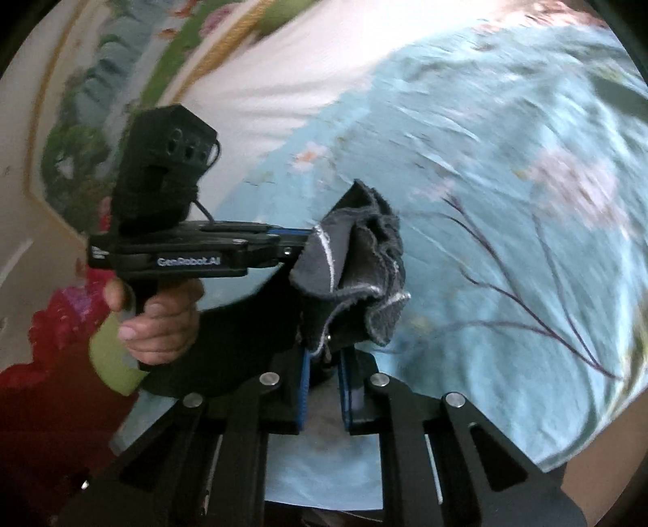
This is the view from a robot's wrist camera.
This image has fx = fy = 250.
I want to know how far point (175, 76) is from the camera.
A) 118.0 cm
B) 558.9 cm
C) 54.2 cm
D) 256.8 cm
C)

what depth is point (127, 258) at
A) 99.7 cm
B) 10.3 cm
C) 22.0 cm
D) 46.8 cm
B)

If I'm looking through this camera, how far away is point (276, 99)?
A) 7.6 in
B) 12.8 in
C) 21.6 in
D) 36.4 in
C)

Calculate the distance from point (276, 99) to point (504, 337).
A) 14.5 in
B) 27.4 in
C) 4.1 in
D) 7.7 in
B)

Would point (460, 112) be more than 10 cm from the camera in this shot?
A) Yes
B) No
A)

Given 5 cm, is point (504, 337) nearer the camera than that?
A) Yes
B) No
B)

